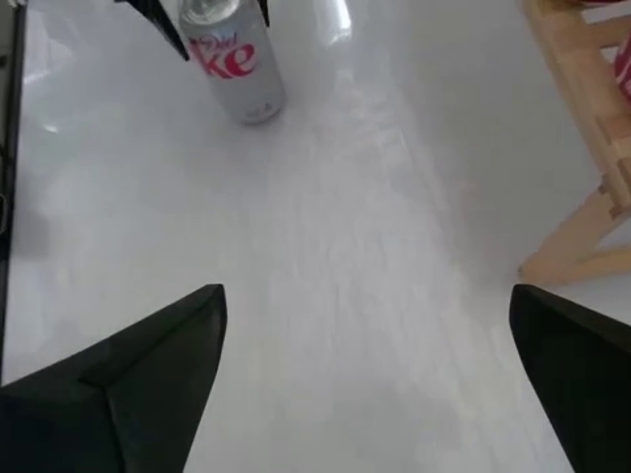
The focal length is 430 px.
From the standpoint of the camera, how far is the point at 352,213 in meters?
0.382

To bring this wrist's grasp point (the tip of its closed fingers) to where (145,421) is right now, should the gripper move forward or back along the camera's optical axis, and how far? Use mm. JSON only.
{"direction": "back", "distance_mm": 40}

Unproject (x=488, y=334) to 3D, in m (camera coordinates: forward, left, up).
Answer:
(0.327, -0.134, -0.076)

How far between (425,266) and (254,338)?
0.502 feet

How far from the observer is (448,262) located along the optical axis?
0.352 meters

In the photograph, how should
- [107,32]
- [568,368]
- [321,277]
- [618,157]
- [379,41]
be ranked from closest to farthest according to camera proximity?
[568,368] < [618,157] < [321,277] < [379,41] < [107,32]

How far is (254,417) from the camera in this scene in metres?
0.333

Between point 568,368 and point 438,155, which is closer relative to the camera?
point 568,368

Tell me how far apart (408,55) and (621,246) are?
266 millimetres

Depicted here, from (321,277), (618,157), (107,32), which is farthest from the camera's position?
(107,32)

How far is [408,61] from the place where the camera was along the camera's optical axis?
43.6 centimetres

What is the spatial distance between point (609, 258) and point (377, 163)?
20.4 cm

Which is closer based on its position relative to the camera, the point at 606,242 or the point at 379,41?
the point at 606,242

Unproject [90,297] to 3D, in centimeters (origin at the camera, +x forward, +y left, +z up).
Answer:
(39.4, 20.3, -5.5)

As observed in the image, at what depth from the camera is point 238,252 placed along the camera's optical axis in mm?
386

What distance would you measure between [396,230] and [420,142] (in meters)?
0.092

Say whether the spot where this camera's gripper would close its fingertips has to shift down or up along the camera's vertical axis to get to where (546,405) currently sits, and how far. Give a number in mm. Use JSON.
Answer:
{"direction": "down", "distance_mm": 18}

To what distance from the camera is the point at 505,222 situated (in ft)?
1.170

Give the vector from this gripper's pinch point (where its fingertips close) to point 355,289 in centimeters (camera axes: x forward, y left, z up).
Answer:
(24.8, -1.9, -2.6)

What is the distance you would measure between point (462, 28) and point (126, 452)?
48.6 cm

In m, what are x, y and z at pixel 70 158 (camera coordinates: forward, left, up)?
(0.458, 0.257, 0.082)

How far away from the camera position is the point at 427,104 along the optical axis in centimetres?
41.2

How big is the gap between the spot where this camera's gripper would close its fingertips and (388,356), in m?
0.240

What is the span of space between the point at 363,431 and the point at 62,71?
512mm

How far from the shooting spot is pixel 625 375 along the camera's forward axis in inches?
2.75

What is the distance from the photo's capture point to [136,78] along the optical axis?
1.598 ft
